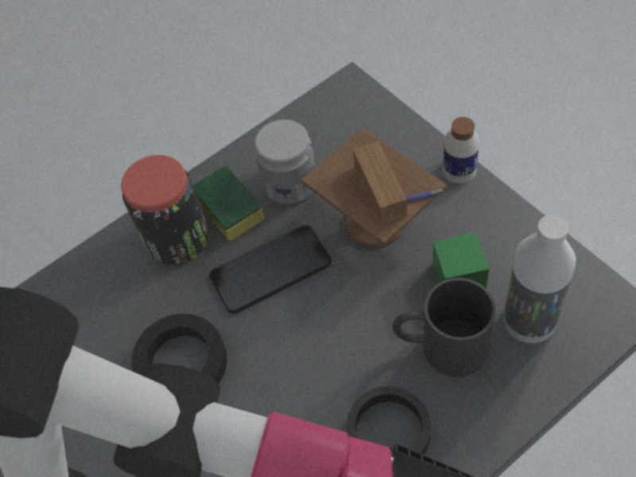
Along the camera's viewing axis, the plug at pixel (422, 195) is 1046 mm out.
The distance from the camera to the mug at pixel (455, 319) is 1053 mm.
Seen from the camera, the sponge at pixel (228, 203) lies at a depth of 1146 mm.
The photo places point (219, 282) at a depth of 1108 mm.
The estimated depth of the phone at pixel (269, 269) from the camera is 1113 mm.
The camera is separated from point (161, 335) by 1061 mm.
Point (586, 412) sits 1949 mm from the camera.
